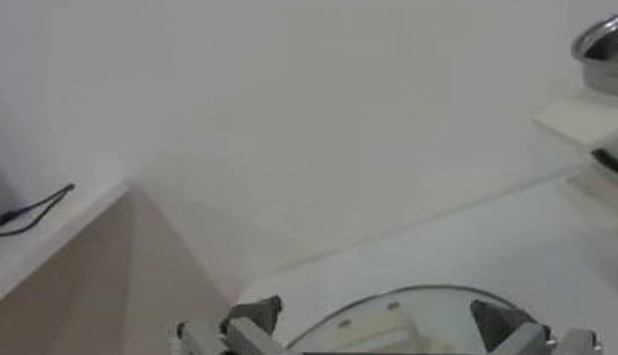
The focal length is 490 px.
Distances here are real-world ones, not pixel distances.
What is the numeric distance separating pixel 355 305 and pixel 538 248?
0.206 meters

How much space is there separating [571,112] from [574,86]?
0.335 metres

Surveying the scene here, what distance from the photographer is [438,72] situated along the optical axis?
23.09 inches

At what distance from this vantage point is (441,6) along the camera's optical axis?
0.561 meters

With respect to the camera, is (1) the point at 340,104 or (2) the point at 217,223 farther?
(2) the point at 217,223

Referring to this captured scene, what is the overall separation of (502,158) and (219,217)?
1.271 feet

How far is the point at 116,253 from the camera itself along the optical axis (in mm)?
710

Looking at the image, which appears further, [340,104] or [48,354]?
[48,354]

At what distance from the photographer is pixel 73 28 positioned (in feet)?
2.020

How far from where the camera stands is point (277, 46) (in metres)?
0.598

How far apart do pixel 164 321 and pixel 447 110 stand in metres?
0.509

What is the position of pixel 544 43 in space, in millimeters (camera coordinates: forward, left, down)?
(562, -282, -161)

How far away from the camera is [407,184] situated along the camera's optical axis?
64.0 centimetres

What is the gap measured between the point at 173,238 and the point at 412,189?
0.337m

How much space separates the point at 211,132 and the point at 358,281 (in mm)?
265

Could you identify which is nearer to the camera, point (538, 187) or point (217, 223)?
point (538, 187)

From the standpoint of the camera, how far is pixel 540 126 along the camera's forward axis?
0.311 meters

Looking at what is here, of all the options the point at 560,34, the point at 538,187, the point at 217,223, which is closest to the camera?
the point at 560,34

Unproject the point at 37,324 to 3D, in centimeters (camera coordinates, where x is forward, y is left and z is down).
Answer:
(75.6, 39.8, 21.7)

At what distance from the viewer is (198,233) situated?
69.2 centimetres

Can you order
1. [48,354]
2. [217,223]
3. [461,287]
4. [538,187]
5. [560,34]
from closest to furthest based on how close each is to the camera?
1. [461,287]
2. [560,34]
3. [538,187]
4. [217,223]
5. [48,354]

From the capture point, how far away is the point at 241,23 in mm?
592

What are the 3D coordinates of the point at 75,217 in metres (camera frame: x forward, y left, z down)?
(0.557, 0.253, 0.044)
